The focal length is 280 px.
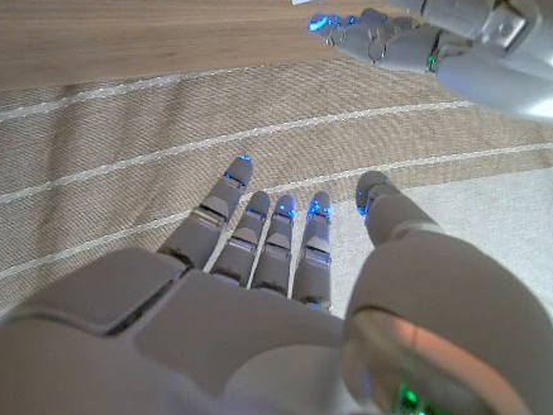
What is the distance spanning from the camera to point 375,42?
202mm

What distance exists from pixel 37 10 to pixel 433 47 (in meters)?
0.34

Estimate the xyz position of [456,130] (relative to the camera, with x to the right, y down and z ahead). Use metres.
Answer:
(0.406, -0.159, 0.624)

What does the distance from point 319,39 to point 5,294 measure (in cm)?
65.3

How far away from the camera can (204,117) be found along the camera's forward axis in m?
0.53

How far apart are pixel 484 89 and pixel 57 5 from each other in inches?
13.87

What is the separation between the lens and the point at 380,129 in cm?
59.1

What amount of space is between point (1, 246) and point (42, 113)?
8.52 inches

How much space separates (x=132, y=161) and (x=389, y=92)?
50.8cm

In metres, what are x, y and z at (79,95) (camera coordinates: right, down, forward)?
(-0.316, -0.165, 0.486)

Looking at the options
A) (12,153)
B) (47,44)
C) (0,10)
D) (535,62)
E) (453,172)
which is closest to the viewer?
(535,62)

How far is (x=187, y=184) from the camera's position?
0.54 meters

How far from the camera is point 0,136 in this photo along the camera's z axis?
47.6 cm

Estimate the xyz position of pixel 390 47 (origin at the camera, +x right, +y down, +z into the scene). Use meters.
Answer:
(0.079, -0.102, 0.197)

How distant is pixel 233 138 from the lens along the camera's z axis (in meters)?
0.54

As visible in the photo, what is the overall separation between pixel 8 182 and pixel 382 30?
587 millimetres

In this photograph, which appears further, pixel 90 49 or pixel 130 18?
pixel 90 49

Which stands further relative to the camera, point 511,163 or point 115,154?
point 511,163

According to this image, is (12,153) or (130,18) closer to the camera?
(130,18)

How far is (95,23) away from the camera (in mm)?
312

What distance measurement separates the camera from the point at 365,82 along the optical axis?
0.57 m

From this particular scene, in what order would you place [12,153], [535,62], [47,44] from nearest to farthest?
[535,62]
[47,44]
[12,153]

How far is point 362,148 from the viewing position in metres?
0.59
